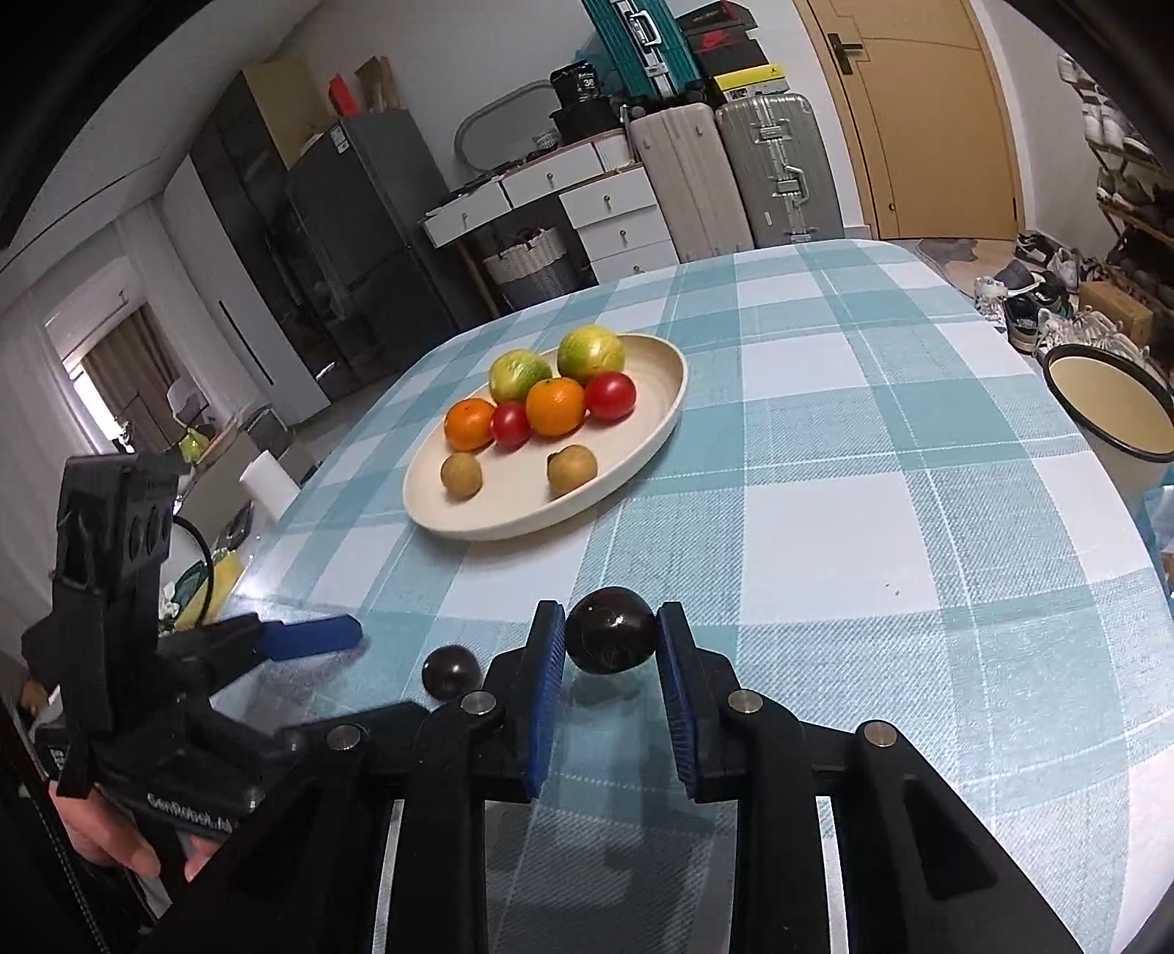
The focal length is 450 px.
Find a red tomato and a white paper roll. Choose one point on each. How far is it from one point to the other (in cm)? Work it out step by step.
Red tomato: pixel (609, 392), depth ≈ 24.2 cm
White paper roll: pixel (263, 478), depth ≈ 53.5 cm
Offset in the image plane ≈ 52.3 cm
Depth offset = 53.5 - 24.2 = 29.3 cm
Straight-line distance = sqrt(offset in the image plane^2 + depth offset^2) = sqrt(52.3^2 + 29.3^2) = 59.9 cm
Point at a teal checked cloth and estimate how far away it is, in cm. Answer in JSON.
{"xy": [874, 511], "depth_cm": 15.0}
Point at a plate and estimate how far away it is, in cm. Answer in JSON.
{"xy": [523, 488], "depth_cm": 24.4}
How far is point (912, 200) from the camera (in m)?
1.444
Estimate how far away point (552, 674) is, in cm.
9.2
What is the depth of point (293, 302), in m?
2.044
